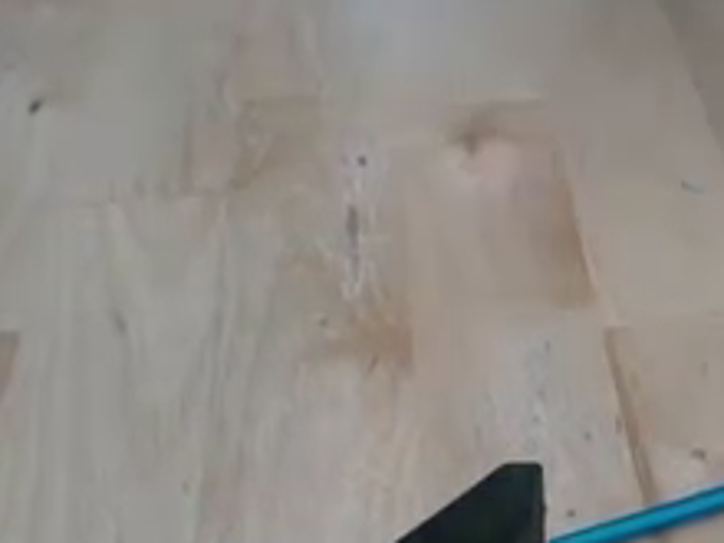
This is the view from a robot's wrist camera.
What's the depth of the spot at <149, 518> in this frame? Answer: 9.3 in
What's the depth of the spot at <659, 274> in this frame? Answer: 10.6 in
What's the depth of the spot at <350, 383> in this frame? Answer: 10.1 in
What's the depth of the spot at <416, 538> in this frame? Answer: 3.4 in
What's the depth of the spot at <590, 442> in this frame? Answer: 9.2 in
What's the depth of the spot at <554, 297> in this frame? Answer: 10.5 in
